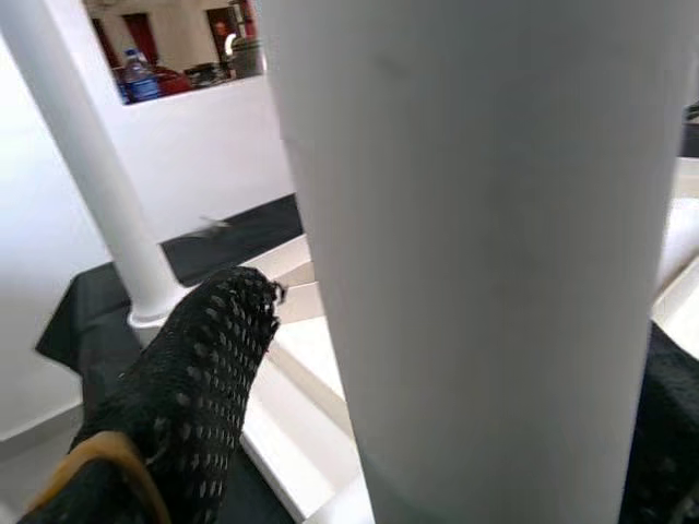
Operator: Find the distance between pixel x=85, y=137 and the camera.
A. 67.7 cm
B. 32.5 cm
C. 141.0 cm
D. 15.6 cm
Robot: B. 32.5 cm
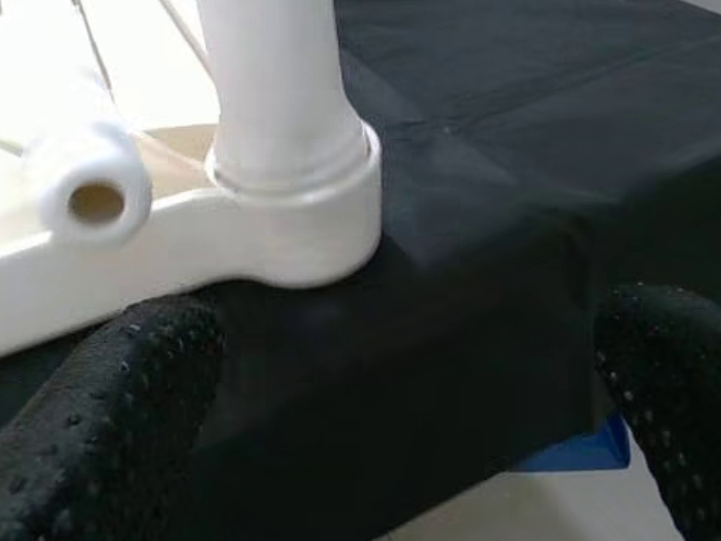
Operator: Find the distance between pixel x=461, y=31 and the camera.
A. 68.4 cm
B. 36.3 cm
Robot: B. 36.3 cm
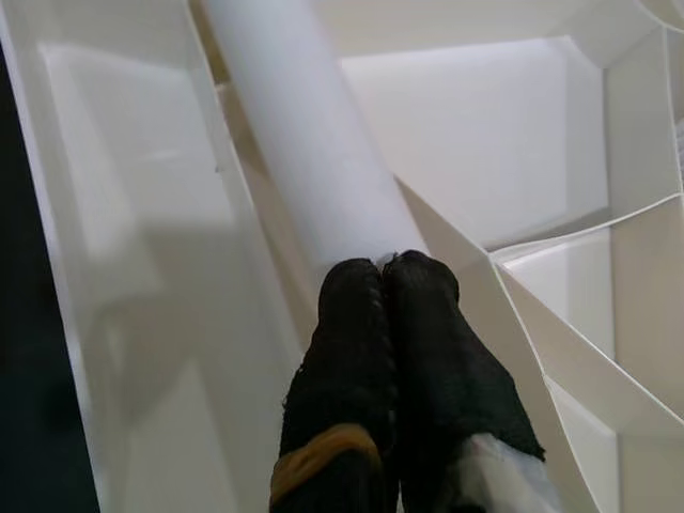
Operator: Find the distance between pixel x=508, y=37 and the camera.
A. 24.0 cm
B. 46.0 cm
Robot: A. 24.0 cm
